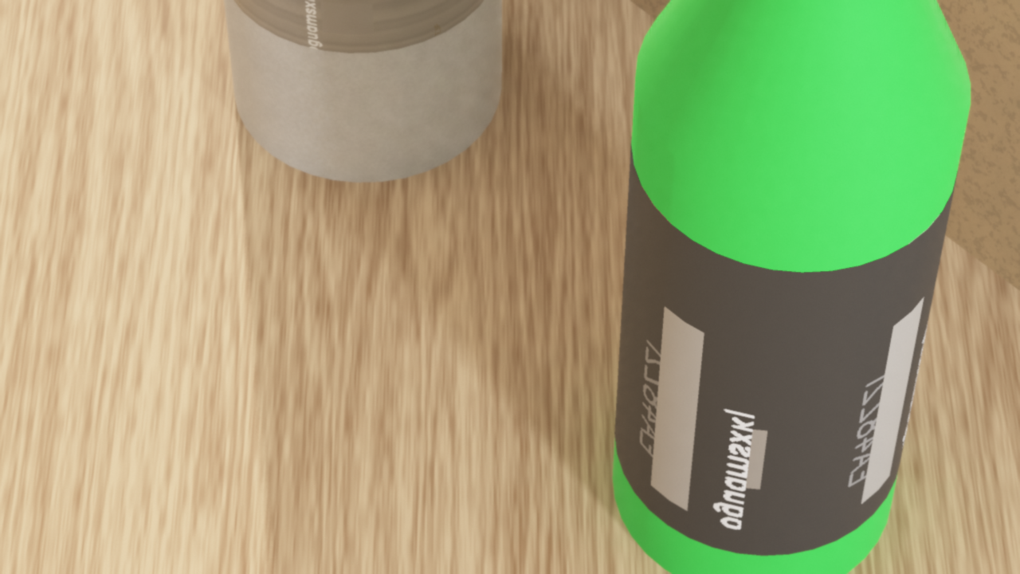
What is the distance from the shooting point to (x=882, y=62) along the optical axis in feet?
1.378

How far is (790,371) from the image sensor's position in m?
0.461

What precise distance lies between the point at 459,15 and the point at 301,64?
0.034 metres

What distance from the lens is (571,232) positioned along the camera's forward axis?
1.888 feet

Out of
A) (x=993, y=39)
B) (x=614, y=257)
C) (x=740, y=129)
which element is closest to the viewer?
(x=740, y=129)

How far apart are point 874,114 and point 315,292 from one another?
0.573 ft

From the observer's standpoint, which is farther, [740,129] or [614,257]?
[614,257]

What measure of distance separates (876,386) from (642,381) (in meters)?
0.043

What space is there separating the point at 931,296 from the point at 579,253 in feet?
0.380

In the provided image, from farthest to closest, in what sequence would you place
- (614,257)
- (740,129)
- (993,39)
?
(614,257) > (993,39) > (740,129)

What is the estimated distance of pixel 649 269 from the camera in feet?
1.518

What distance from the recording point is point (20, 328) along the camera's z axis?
1.832ft

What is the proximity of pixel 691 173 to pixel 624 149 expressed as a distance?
157 millimetres

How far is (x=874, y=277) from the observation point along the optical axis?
0.446m

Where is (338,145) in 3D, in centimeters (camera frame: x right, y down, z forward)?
(-3.7, -3.0, 57.6)

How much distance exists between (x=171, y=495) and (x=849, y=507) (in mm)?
134

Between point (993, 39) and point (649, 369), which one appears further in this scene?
point (993, 39)

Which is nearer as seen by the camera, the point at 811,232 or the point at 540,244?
the point at 811,232

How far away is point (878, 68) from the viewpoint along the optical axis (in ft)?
1.378

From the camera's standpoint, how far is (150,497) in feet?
1.744

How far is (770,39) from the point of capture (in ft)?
1.371

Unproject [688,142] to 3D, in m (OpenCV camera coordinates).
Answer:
(0.029, -0.023, 0.432)

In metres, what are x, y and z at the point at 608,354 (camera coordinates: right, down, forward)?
(0.020, 0.014, 0.555)
